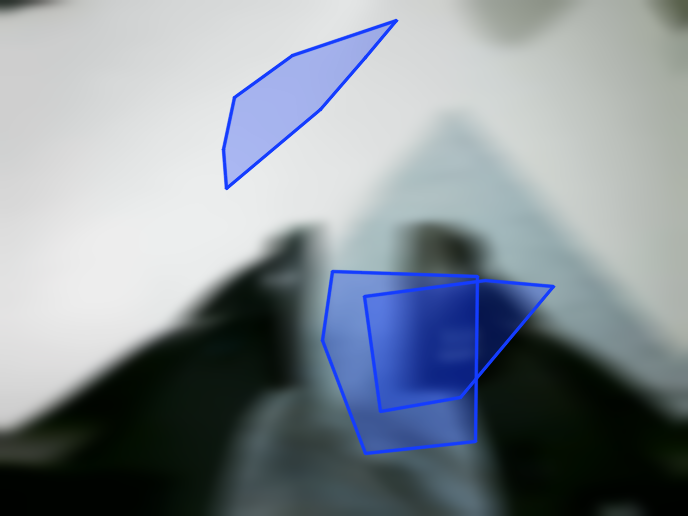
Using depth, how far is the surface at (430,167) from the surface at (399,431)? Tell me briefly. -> That's roughly 0.172 metres.
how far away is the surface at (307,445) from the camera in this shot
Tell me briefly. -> Its depth is about 0.216 metres.
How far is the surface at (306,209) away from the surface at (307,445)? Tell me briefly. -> About 0.134 metres apart.
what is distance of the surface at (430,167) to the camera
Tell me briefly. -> 0.265 metres, roughly.
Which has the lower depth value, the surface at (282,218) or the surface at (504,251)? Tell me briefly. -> It looks like the surface at (282,218) is nearer.
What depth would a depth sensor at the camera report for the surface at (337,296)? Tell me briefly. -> It's 0.234 metres away.
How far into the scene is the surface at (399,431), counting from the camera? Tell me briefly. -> Depth: 0.227 metres.
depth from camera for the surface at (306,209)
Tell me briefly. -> It's about 0.235 metres away.
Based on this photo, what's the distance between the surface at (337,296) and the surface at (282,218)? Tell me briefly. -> The distance is about 0.056 metres.
